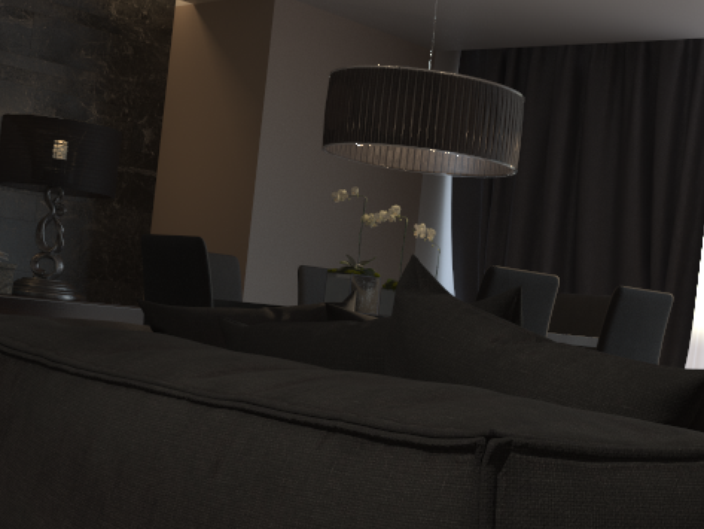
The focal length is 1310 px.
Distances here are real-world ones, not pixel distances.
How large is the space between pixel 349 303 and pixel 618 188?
5.21 m

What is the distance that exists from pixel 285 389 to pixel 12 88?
6900 millimetres

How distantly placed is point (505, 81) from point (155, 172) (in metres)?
2.20

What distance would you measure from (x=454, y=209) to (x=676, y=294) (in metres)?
1.80

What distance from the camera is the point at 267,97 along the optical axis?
25.0 ft

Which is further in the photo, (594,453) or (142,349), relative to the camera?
(142,349)

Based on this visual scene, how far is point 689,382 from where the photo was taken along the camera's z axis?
1.17 metres

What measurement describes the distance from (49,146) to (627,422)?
658 centimetres

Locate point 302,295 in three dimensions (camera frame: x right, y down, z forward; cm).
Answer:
(-22, 15, 627)

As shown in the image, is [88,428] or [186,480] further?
[88,428]

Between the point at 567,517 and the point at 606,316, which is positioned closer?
the point at 567,517

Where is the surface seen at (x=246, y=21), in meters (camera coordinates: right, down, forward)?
(-0.57, -1.38, 7.81)

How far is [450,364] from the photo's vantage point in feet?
4.52

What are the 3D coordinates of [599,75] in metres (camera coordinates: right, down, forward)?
(1.49, -1.16, 7.93)

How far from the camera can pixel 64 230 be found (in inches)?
314

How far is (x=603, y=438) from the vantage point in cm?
89

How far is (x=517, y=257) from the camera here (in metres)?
8.14

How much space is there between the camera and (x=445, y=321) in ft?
4.68

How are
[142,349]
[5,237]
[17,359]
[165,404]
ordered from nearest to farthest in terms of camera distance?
[165,404]
[142,349]
[17,359]
[5,237]

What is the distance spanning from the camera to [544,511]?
83 centimetres

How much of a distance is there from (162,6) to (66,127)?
1.36 meters

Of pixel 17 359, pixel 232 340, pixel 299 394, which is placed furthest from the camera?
pixel 232 340

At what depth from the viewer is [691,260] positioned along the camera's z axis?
7.45 m
